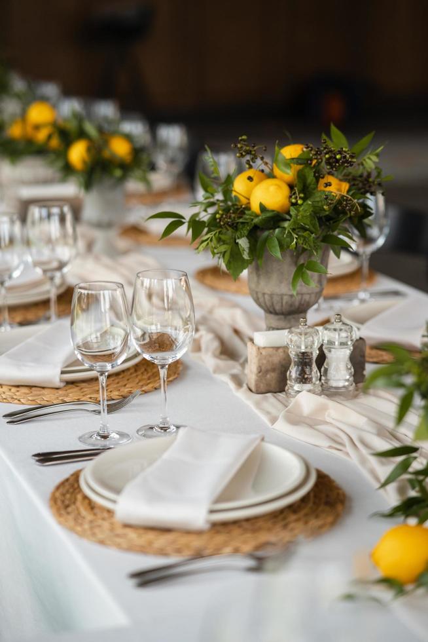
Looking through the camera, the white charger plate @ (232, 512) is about 1.62 m away.
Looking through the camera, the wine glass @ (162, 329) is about 1.92 m away.
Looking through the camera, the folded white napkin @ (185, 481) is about 1.67 m away.
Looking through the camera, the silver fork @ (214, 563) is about 1.56 m away.
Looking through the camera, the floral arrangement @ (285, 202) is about 2.15 m away.
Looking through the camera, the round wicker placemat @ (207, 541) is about 1.60 m away.
